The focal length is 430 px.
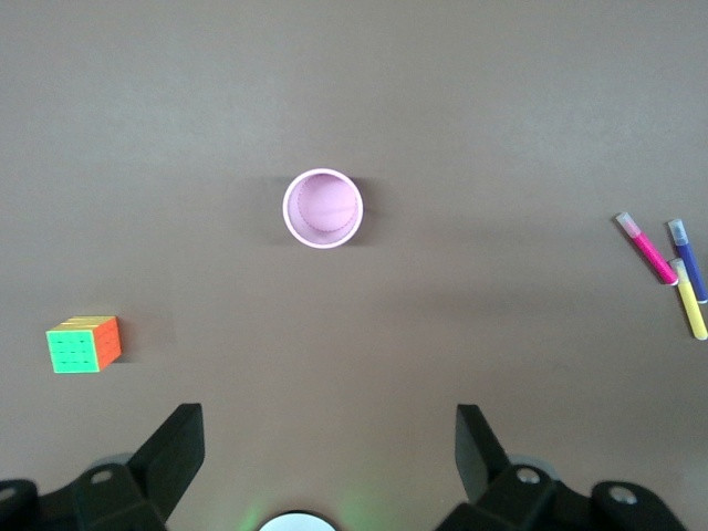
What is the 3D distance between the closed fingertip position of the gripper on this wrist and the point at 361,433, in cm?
52.9

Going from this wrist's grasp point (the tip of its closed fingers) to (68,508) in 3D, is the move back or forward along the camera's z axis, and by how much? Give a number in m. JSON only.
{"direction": "back", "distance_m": 0.064}

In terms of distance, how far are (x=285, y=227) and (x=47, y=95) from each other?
34.2 cm

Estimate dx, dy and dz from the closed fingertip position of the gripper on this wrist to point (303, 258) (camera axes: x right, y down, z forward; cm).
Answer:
(-6.4, -7.9, 43.1)

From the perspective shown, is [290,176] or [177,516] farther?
[177,516]

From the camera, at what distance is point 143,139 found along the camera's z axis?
55.5 centimetres

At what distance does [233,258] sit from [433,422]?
38.5 cm

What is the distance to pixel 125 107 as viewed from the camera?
0.545m

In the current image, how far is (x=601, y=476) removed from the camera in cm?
68.3

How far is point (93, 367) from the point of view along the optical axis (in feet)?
1.847

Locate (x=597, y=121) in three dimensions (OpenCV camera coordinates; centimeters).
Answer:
(31.7, -19.7, 56.0)

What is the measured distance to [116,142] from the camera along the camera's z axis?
55.5 centimetres

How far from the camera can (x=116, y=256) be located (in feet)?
1.934

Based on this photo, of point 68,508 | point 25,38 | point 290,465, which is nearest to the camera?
point 68,508

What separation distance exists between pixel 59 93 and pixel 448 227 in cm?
53.3

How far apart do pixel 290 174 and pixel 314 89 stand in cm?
11.2

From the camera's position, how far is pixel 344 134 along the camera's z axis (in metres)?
0.558

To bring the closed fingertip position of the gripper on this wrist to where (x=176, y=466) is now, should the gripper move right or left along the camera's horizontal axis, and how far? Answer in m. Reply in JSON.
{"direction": "left", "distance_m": 0.045}

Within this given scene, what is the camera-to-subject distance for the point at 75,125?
21.63 inches

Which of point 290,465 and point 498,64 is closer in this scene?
point 498,64

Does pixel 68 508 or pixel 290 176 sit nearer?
pixel 68 508

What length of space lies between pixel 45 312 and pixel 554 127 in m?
0.748

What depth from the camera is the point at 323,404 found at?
0.646 metres

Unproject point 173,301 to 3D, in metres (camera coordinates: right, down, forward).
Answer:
(-0.261, 0.044, 0.606)

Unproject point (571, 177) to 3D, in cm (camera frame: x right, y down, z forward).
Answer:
(29.0, -12.5, 57.7)

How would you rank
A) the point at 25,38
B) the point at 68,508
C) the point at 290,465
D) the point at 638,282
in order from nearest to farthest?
1. the point at 68,508
2. the point at 25,38
3. the point at 638,282
4. the point at 290,465

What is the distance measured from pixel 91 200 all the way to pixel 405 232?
16.77 inches
